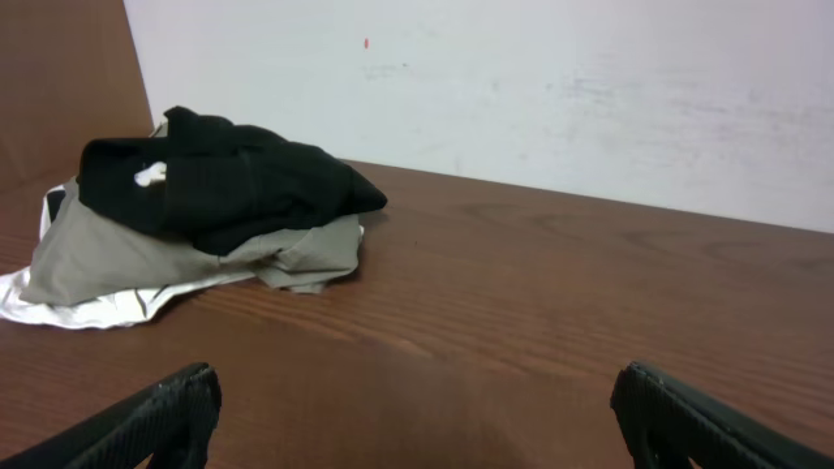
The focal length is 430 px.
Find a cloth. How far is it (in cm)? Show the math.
Position in the image: (253, 184)
Endpoints: (85, 148), (332, 218)
Span in the image = √((332 − 85)² + (218 − 148)²) = 257 px
True span ≈ 21.7 cm
Distance = focal length × true span ÷ span in the image = 430 × 21.7 ÷ 257 = 36.3 cm
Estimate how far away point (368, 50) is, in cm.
56.4
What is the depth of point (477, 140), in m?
0.594
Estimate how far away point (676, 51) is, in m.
0.498
